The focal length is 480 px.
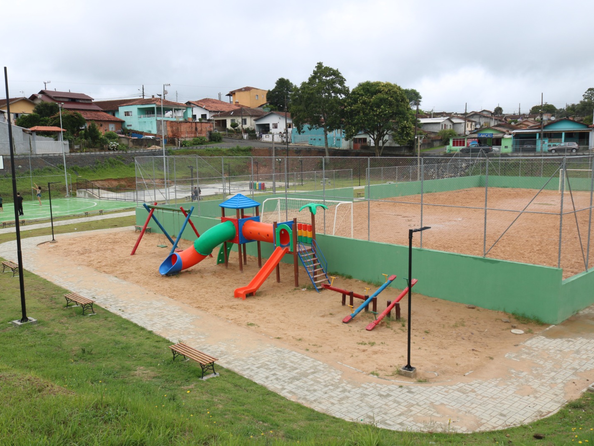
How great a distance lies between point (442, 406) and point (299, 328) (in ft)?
15.5

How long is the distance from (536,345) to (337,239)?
24.6 feet

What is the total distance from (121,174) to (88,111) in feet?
85.6

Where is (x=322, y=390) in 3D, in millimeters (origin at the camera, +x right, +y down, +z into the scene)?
(475, 3057, 8755)

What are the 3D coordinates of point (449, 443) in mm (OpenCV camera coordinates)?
(2157, 3119, 6769)

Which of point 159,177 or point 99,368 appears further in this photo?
point 159,177

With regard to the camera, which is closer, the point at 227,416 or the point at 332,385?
the point at 227,416

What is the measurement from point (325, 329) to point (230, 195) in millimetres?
17317

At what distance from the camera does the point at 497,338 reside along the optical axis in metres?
11.2

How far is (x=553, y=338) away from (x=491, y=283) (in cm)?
228

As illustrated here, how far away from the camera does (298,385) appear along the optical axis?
8.96 meters

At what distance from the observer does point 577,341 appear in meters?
10.7

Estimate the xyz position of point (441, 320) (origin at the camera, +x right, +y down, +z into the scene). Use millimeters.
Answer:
(3731, 2524, 12354)

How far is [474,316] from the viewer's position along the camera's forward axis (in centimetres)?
1252

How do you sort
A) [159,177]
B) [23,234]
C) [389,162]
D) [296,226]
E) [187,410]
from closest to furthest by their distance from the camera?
[187,410] < [296,226] < [23,234] < [159,177] < [389,162]

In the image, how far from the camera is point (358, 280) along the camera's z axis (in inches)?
632

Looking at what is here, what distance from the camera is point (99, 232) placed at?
25733mm

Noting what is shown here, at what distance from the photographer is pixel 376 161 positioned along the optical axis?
53.9 m

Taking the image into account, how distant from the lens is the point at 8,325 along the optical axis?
1198 cm

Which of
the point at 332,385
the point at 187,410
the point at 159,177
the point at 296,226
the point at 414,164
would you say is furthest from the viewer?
the point at 414,164

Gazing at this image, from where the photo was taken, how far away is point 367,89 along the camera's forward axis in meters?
58.5

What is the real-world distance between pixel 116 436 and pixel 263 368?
3.98m

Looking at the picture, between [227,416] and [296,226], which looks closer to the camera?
[227,416]
